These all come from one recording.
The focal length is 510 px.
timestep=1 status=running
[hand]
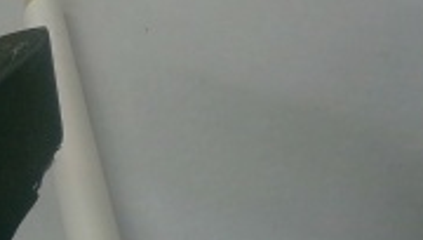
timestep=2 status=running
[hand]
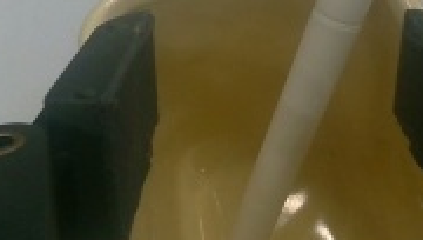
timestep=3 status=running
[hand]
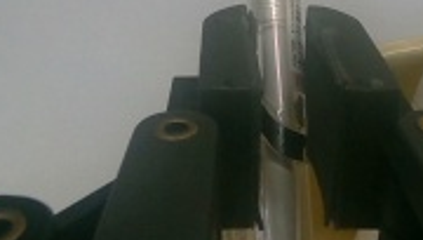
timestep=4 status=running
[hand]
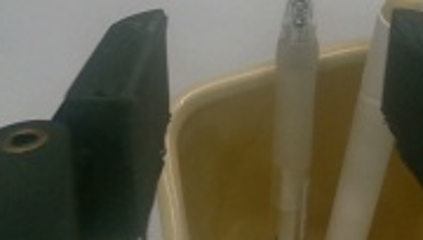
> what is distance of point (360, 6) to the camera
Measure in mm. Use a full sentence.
From the viewpoint of this photo, point (360, 6) is 291 mm away.
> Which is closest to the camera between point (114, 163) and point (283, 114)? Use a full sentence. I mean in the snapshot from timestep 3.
Looking at point (114, 163) and point (283, 114), the camera sits closer to point (283, 114).
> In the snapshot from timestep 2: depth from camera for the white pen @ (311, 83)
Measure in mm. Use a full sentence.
Seen from the camera, the white pen @ (311, 83) lies at a depth of 129 mm.
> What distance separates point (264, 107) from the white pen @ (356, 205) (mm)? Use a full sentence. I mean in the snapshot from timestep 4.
The distance of point (264, 107) from the white pen @ (356, 205) is about 40 mm.
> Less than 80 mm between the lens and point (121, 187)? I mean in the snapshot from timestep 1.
No.
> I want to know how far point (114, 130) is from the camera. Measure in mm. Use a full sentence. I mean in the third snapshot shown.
Point (114, 130) lies at roughly 254 mm from the camera.
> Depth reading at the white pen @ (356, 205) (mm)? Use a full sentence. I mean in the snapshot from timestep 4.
The camera sees the white pen @ (356, 205) at a depth of 153 mm.
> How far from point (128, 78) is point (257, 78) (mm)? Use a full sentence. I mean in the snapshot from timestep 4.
A straight line from point (257, 78) to point (128, 78) would be 69 mm long.
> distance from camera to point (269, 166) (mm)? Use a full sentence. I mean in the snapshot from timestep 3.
Relative to the camera, point (269, 166) sits at a depth of 85 mm.
